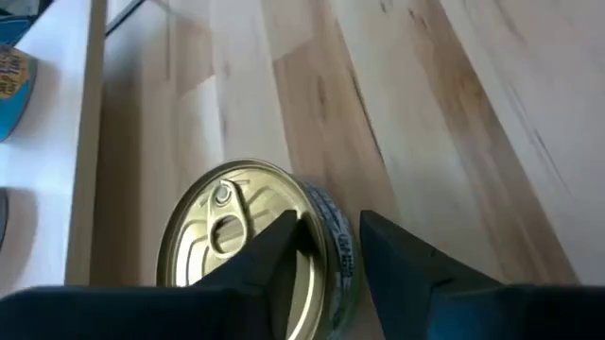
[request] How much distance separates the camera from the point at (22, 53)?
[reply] 9.3 inches.
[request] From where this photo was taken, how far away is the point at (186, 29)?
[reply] 8.1 inches.
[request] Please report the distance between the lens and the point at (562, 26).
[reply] 3.9 inches.
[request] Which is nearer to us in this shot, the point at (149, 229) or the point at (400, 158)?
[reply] The point at (400, 158).
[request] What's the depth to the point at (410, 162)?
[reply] 4.5 inches.
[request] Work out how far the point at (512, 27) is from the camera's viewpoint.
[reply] 4.2 inches.
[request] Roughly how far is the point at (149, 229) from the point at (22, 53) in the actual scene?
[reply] 7.4 inches.
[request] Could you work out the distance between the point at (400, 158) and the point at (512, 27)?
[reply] 2.3 inches.
